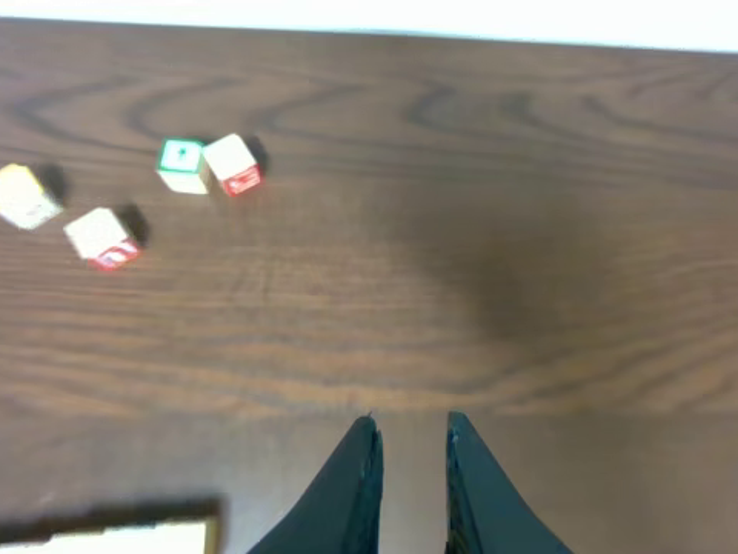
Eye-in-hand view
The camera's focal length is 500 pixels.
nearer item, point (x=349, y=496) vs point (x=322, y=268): point (x=349, y=496)
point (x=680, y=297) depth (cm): 39
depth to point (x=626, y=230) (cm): 40
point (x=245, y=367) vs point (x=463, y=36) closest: point (x=245, y=367)
